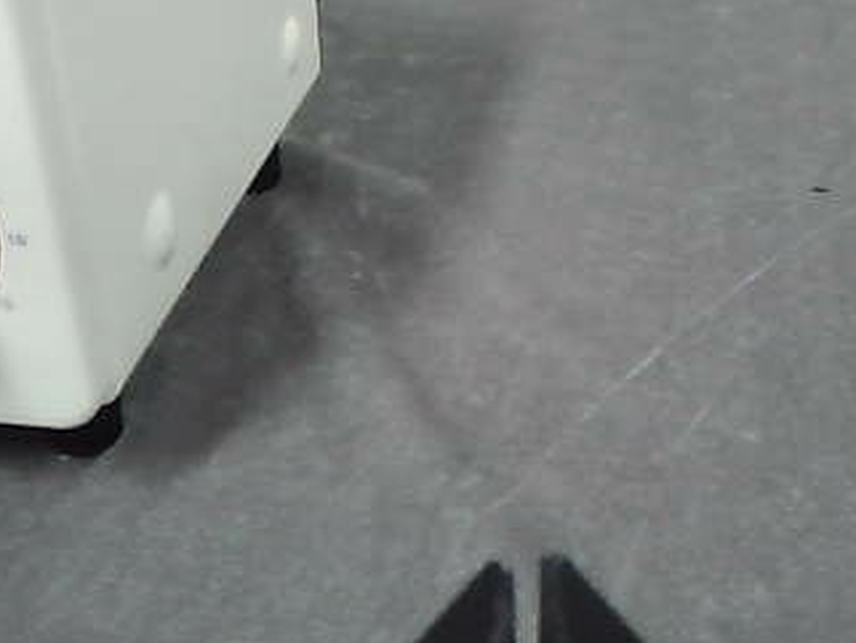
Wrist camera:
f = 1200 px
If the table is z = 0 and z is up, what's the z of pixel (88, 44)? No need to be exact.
Roughly 11 centimetres
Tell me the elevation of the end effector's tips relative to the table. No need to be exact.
Roughly 11 centimetres
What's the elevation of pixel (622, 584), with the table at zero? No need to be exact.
Roughly 0 centimetres
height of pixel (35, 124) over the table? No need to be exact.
Roughly 10 centimetres
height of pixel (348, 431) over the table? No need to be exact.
Roughly 0 centimetres
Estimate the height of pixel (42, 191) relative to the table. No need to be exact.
Roughly 9 centimetres
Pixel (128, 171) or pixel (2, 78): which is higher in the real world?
Pixel (2, 78)
